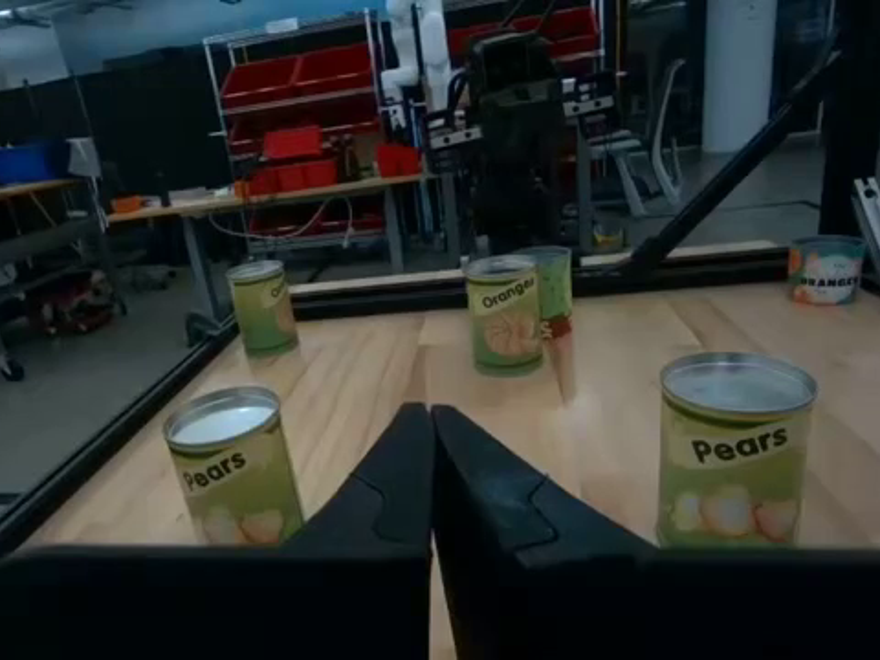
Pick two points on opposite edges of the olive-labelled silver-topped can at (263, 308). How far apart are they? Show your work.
True span: about 6.5 cm
Edges: (235, 314), (290, 303)
Apparent span = sqrt((290 - 235)^2 + (314 - 303)^2) = 56 px
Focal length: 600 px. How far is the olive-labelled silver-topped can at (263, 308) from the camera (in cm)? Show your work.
Distance from the camera = focal length * true span / apparent span = 600 * 6.5 / 56 = 69.6 cm
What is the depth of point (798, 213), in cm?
395.1
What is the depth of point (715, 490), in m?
0.284
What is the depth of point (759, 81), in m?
4.619
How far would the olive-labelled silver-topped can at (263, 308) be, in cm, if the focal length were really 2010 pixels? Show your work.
Distance from the camera = focal length * true span / apparent span = 2010 * 6.5 / 56 = 233.3 cm
